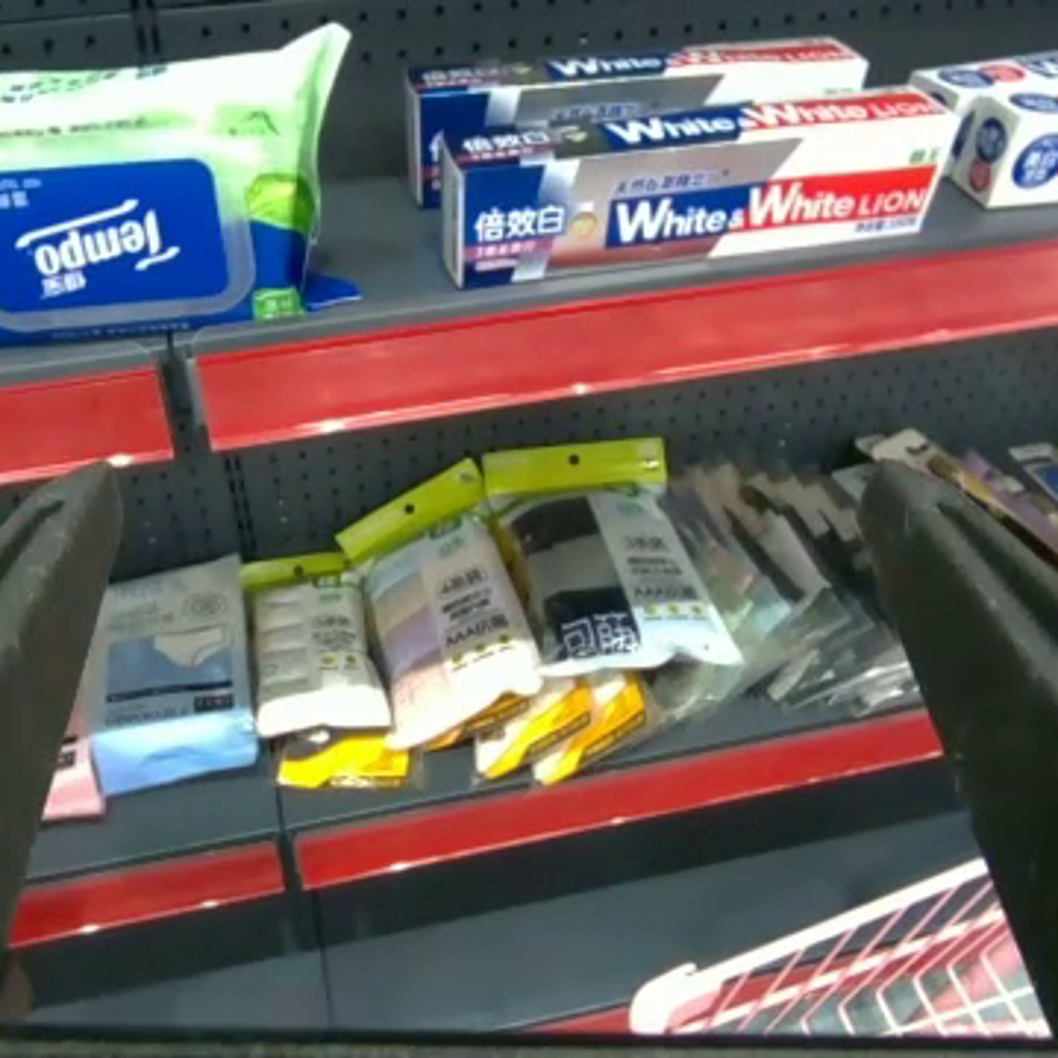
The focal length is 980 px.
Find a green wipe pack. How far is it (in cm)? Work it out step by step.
Pixel: (74, 192)
Edges: (68, 71), (80, 335)
Apparent size = √((80 - 68)² + (335 - 71)²) = 264 px
Physical size ≈ 10.1 cm
Depth = focal length · physical size / apparent size = 980 · 10.1 / 264 = 37.5 cm
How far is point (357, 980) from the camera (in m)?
0.95
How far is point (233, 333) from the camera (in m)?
0.41
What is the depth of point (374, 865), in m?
0.71
